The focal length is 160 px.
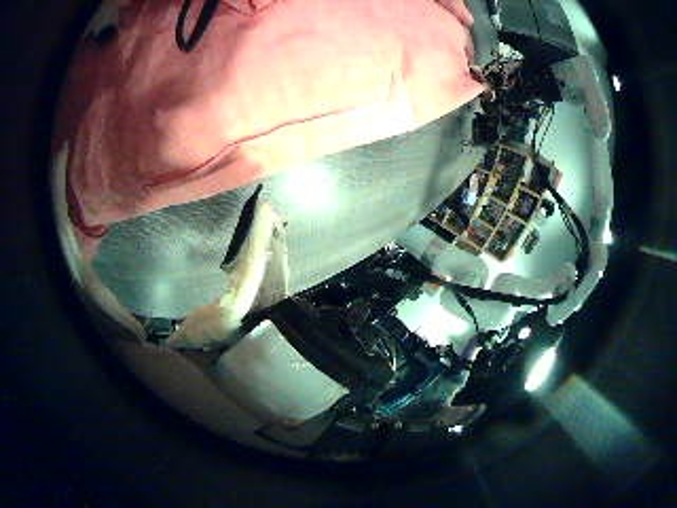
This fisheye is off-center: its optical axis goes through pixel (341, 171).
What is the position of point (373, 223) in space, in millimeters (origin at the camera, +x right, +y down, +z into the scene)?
(49, 79, 234)

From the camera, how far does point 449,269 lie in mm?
331

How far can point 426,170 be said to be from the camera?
0.885ft

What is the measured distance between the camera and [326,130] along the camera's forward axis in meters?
0.118

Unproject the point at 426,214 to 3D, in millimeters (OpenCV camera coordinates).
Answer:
(217, 111, 370)

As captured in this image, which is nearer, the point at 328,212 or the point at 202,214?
the point at 202,214

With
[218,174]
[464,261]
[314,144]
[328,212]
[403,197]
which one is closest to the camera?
[218,174]

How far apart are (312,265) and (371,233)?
0.341 feet

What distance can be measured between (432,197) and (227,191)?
1.287ft

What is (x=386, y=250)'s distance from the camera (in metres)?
0.500

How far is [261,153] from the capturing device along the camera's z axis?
9.8 centimetres

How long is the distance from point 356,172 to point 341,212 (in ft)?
0.168

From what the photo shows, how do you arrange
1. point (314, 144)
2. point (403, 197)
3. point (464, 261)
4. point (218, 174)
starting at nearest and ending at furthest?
point (218, 174) → point (314, 144) → point (403, 197) → point (464, 261)

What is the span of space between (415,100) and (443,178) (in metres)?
0.263

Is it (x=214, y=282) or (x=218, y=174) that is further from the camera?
(x=214, y=282)

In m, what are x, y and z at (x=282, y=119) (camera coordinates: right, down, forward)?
(-0.037, -0.033, 0.096)

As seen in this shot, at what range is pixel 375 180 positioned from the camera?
7.74 inches

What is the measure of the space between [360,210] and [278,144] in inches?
5.47

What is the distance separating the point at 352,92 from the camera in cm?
11.4

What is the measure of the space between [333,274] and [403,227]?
16.8 centimetres

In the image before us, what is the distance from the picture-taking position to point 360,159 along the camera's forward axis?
0.554ft

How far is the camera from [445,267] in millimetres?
340

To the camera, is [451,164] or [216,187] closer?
[216,187]
